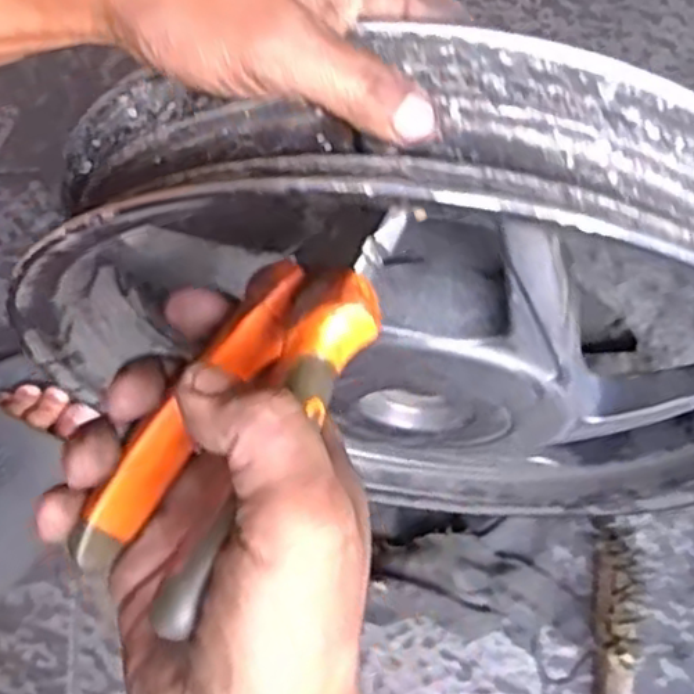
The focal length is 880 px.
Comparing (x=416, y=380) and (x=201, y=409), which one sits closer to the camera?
(x=201, y=409)

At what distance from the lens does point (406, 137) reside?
285 mm

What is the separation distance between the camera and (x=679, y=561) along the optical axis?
601 millimetres

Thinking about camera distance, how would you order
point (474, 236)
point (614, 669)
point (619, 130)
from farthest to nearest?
point (614, 669) > point (474, 236) > point (619, 130)

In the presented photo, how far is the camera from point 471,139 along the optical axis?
11.64 inches

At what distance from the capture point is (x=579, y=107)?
0.297 m

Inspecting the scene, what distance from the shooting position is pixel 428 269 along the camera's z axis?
1.249ft

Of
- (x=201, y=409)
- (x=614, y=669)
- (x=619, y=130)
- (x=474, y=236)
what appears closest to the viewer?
(x=201, y=409)

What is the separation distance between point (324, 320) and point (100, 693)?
1.380 ft

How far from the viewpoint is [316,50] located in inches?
10.46

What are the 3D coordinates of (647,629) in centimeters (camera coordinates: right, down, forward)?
(20.0, 18.4, 59.7)

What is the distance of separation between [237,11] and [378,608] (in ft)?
1.364

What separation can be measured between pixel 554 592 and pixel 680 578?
87 mm

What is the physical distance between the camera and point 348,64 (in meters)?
0.269

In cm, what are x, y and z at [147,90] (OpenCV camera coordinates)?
(-7.8, -10.1, 34.3)

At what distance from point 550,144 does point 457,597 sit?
35.9 centimetres

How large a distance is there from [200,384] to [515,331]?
0.149 meters

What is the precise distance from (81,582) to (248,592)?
42.2cm

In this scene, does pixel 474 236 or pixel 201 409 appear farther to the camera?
pixel 474 236

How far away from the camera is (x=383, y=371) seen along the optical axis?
39.5cm

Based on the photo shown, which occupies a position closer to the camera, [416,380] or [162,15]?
[162,15]

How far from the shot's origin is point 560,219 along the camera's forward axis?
0.860 ft

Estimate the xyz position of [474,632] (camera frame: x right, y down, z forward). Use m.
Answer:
(0.083, 0.177, 0.581)
